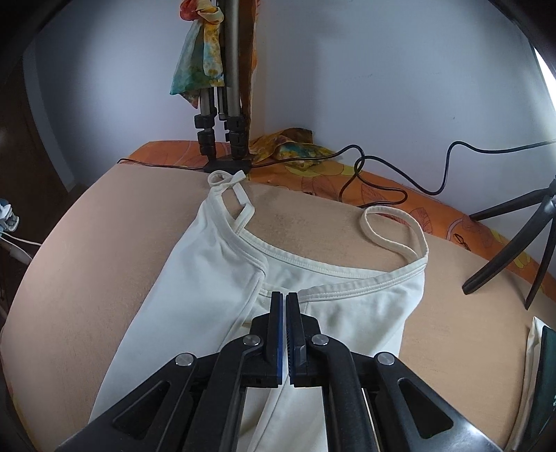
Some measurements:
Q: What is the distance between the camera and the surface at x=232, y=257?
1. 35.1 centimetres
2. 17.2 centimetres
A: 2
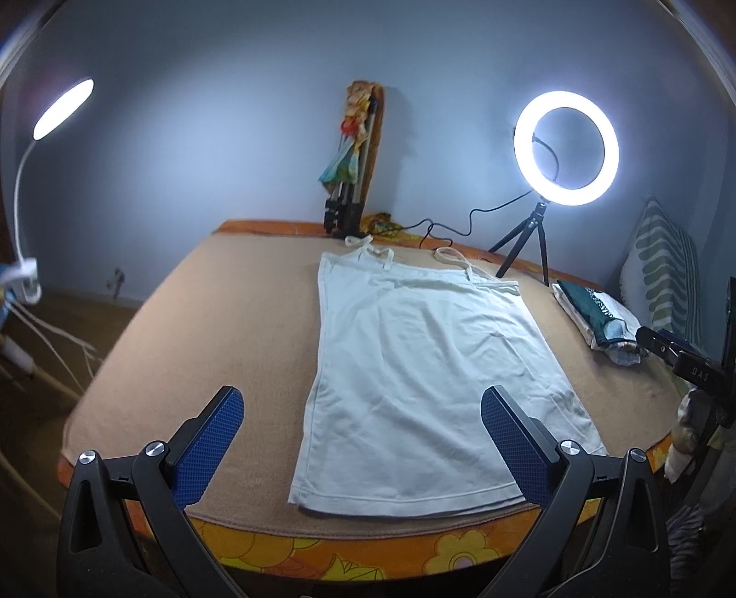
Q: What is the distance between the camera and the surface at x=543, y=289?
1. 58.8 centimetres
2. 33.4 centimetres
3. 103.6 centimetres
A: 1
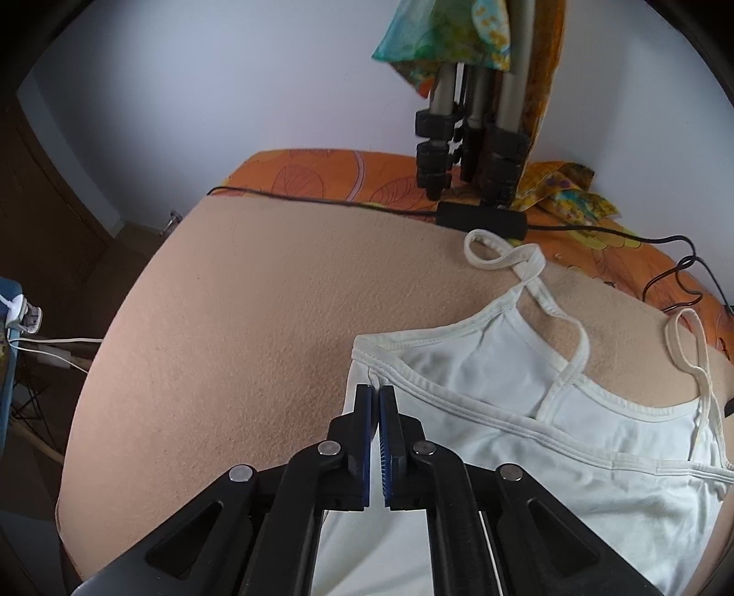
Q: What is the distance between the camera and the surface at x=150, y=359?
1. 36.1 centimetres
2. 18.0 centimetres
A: 2
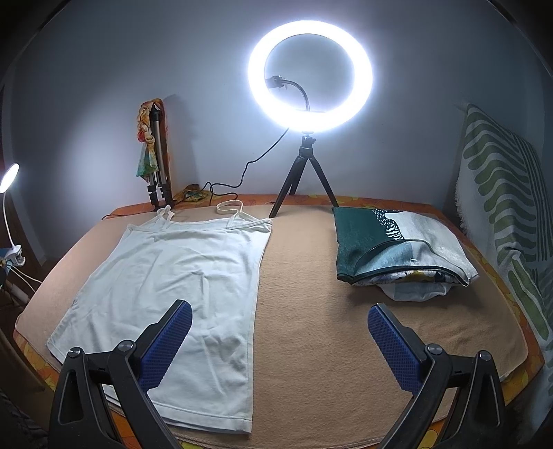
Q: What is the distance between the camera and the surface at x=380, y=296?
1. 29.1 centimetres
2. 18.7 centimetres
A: 1
